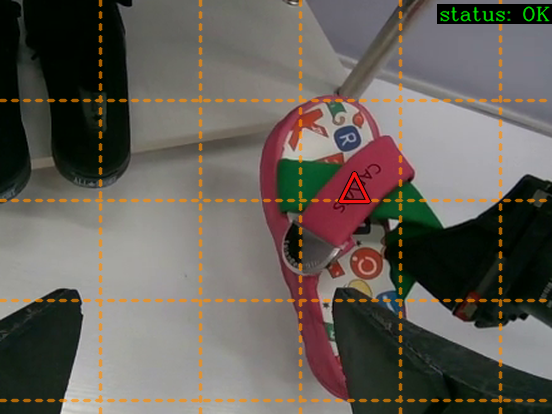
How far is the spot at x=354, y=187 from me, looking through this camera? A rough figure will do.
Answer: about 0.36 m
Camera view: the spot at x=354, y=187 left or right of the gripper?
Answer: right
